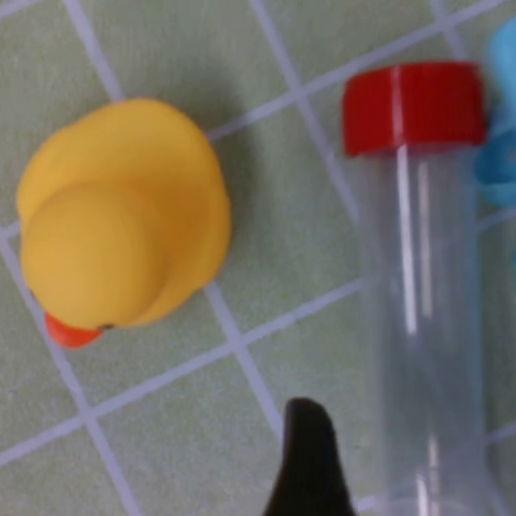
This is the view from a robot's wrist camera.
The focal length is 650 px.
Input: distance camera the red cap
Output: 0.14 metres
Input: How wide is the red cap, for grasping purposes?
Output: 0.02 metres
